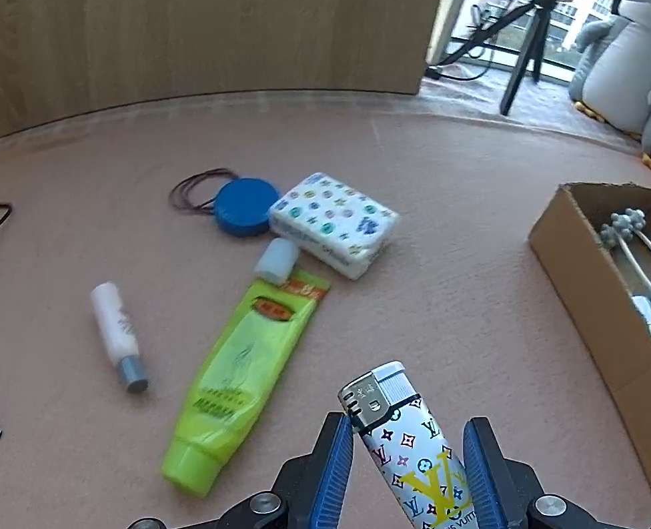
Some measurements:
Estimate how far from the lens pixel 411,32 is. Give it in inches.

15.6 in

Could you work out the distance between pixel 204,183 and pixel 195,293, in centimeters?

10.6 cm

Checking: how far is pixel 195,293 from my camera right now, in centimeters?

25.7 cm

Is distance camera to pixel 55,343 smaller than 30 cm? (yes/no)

Yes

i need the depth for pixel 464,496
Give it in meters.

0.096 m

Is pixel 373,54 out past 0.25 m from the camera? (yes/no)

Yes

